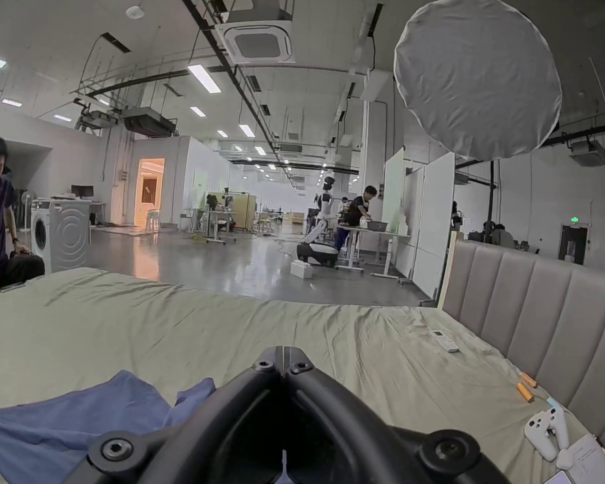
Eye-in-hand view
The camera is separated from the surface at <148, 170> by 259.1 inches.
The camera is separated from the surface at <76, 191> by 186.7 inches.
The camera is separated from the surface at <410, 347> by 27.3 inches.
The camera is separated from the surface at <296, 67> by 215.6 inches.
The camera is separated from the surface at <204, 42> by 136.5 inches.
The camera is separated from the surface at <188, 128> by 273.7 inches.
